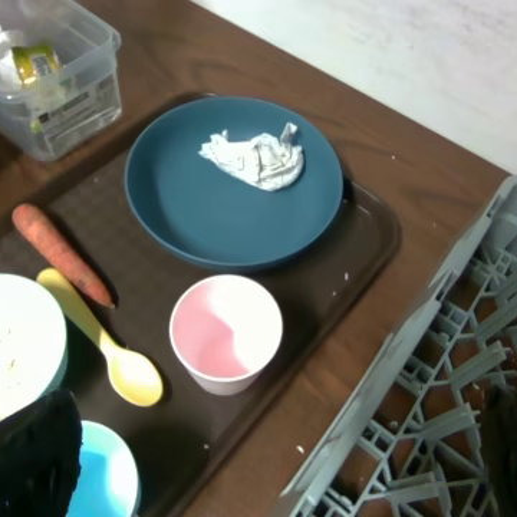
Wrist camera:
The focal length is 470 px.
<question>What's the left/right, up/down, in/out move that gets the jaws onto the dark brown serving tray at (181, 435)?</question>
<answer>Relative to the jaws and in their own frame, the dark brown serving tray is 7.0 centimetres left, 20.2 centimetres down and 19.5 centimetres forward.</answer>
<question>How big is the sideways gap from the hand to the dark-blue plate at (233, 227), and which way?</question>
<answer>To be in line with the dark-blue plate, the fingertips should slide 3.9 centimetres left.</answer>
<question>Side offset from my fingertips to the pinkish-white cup?</question>
<answer>Centering the tool tip on the pinkish-white cup calls for a sideways translation of 3.7 centimetres left.</answer>
